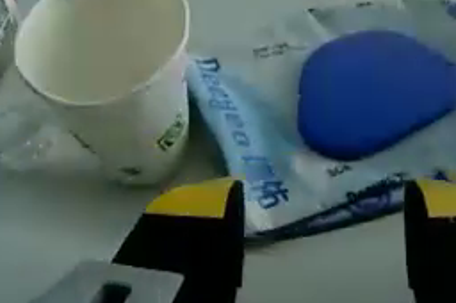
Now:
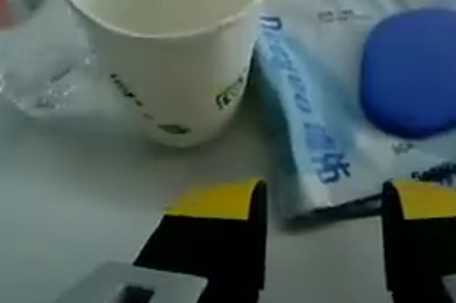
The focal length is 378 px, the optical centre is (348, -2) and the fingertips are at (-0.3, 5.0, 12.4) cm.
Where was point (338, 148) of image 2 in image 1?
[276, 176]
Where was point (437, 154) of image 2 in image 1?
[373, 172]
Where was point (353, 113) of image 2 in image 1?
[292, 141]
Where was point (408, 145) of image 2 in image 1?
[344, 167]
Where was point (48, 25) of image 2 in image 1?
[14, 91]
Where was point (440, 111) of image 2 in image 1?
[378, 130]
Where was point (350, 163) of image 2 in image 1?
[288, 188]
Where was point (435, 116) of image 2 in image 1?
[372, 136]
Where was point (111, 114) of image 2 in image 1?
[78, 161]
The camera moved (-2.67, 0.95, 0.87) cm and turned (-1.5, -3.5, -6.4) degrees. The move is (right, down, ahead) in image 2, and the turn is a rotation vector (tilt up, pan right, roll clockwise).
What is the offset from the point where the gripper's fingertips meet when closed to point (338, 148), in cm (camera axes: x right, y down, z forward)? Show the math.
Match in image 1: (276, 176)
Lens distortion: too large to triangulate
Estimated depth ≈ 15.1 cm
Right of the camera ≈ -0.4 cm
Down from the camera ≈ 6.3 cm
From the fingertips = (right, down, depth) - fingertips = (-0.4, 6.3, 15.1) - (-0.3, 5.0, 12.4) = (-0.1, 1.3, 2.7) cm
Between the fingers? no
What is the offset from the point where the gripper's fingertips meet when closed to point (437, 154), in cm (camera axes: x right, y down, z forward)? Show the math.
Match in image 1: (373, 172)
Lens distortion: too large to triangulate
Estimated depth ≈ 15.9 cm
Right of the camera ≈ 4.0 cm
Down from the camera ≈ 7.1 cm
From the fingertips = (right, down, depth) - fingertips = (4.0, 7.1, 15.9) - (-0.3, 5.0, 12.4) = (4.3, 2.1, 3.5) cm
Between the fingers? no
